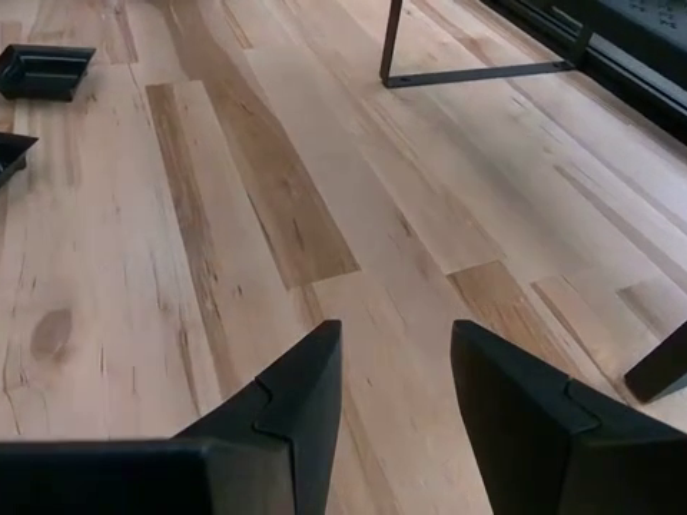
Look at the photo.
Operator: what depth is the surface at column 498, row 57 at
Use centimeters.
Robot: 47 cm
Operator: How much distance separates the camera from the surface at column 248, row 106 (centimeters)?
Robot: 36 cm
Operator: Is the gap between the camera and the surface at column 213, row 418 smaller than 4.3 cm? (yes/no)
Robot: No
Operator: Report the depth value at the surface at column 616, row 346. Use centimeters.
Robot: 24 cm
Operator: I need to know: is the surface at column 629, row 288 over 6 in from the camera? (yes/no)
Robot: Yes
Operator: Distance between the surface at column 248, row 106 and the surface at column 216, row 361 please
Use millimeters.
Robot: 223 mm
